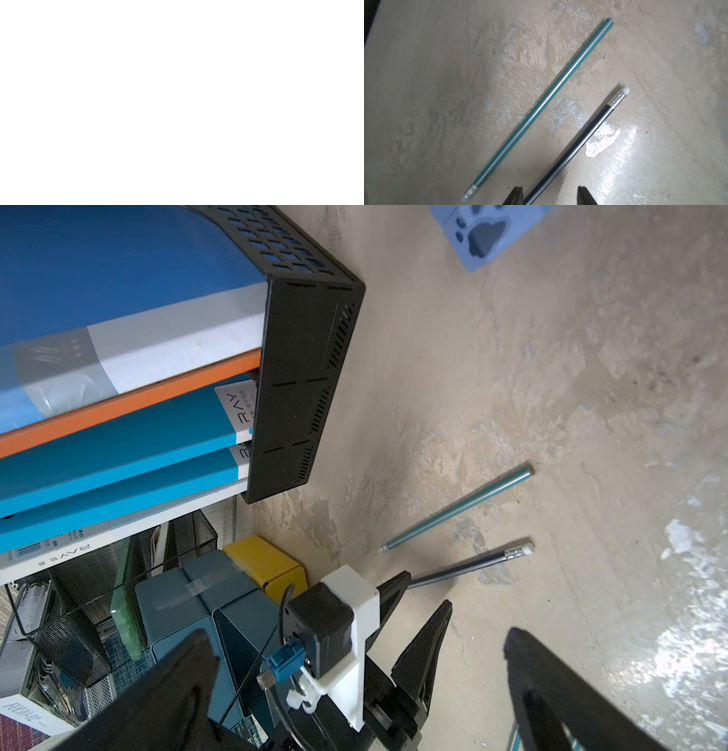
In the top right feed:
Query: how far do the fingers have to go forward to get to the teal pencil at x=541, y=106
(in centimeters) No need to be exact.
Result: 4
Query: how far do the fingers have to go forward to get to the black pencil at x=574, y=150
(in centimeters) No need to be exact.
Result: 2
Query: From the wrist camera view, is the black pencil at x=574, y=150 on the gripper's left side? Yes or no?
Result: No
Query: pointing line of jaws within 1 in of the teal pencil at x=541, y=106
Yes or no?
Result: No
